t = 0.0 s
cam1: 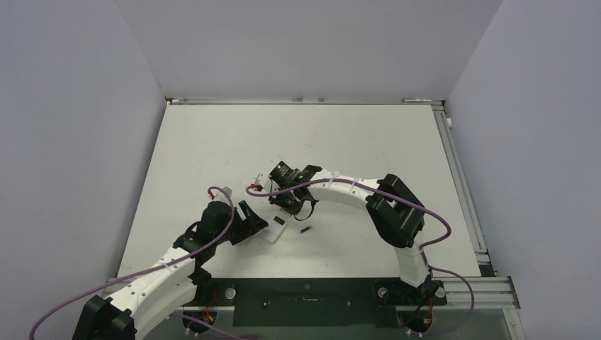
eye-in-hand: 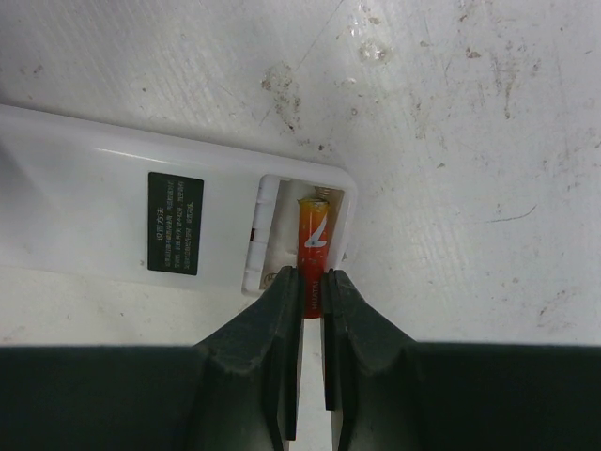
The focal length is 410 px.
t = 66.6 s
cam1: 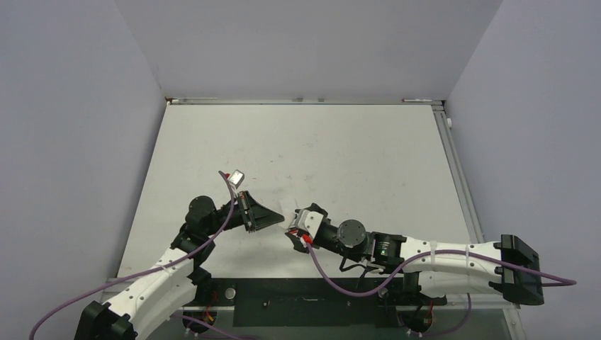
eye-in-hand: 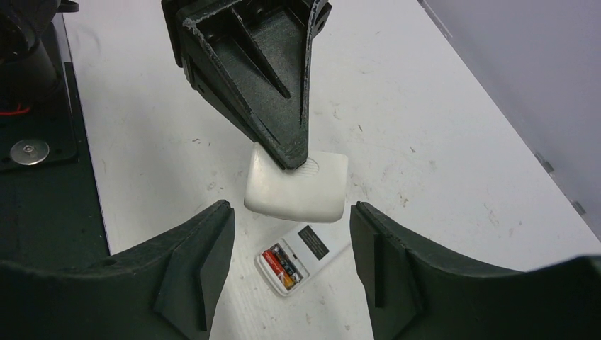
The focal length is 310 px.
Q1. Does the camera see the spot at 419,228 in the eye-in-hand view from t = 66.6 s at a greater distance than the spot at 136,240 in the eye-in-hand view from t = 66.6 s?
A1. yes

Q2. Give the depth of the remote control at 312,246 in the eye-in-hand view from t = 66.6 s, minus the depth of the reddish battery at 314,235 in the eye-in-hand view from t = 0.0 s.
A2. 19.2 cm

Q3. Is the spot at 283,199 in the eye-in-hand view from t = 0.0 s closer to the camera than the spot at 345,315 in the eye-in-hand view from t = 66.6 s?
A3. yes

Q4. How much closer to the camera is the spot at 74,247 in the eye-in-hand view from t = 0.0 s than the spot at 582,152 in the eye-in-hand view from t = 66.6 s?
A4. 41.6 cm

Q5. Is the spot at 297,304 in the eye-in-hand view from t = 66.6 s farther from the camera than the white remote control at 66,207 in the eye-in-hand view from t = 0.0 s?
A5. yes

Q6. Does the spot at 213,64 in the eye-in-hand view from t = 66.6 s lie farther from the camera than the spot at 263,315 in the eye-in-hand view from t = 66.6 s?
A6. no

